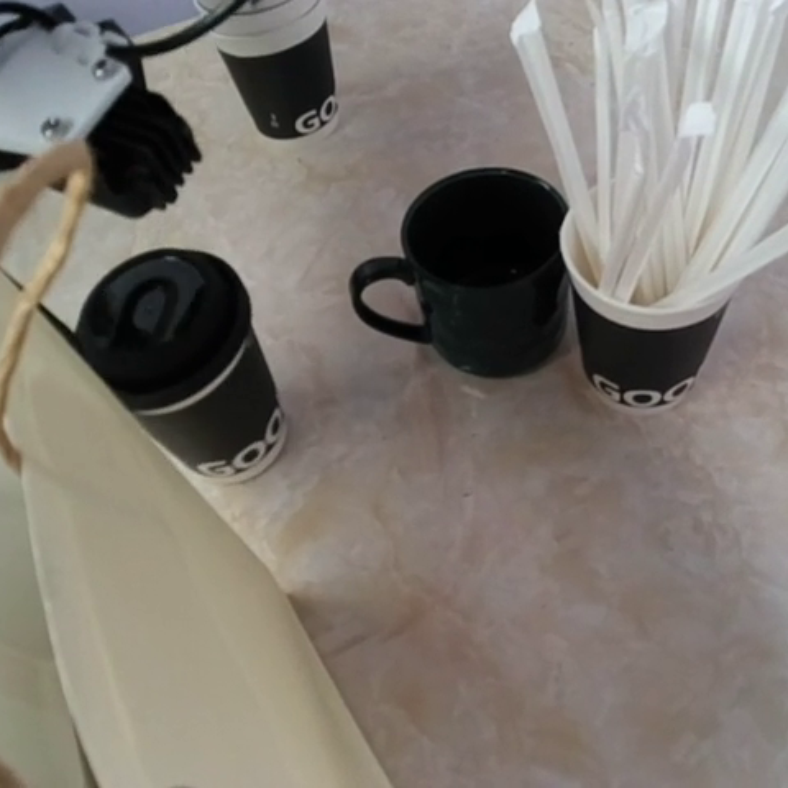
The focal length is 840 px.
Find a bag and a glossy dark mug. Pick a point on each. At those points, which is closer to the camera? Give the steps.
Bag: at (145, 624), depth: about 16.5 cm
Glossy dark mug: at (481, 271), depth: about 50.0 cm
Depths: 16.5 < 50.0
Answer: bag
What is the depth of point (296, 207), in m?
0.568
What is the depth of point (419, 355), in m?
0.491
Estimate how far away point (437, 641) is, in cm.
39.7
